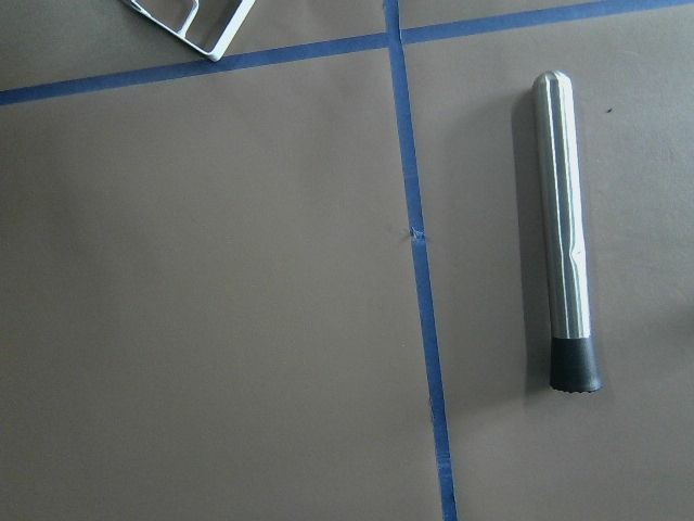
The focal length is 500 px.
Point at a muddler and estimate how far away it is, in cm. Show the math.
Position in the image: (564, 228)
Opposite edges: (545, 72), (576, 391)
Span in pixels = sqrt((576 - 545)^2 + (391 - 72)^2) = 321 px
Real span: about 20.7 cm
Depth = focal length * real span / span in pixels = 500 * 20.7 / 321 = 32.2 cm
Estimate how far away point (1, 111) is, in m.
0.36
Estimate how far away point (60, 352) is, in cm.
36.9
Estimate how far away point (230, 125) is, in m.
0.35
